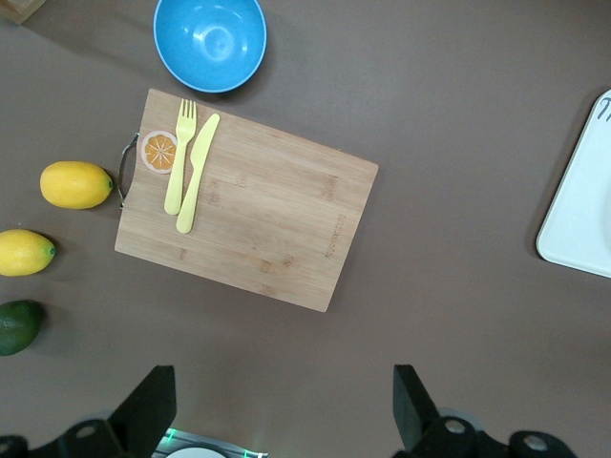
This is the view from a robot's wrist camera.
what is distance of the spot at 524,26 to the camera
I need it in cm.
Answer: Approx. 49.6 cm
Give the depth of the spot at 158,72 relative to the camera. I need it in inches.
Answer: Approx. 19.4 in
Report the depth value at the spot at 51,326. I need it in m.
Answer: Approx. 0.566 m
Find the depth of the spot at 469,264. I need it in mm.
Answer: Approx. 569 mm
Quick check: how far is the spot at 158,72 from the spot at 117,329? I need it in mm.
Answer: Approx. 387 mm
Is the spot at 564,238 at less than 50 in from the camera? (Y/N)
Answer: Y
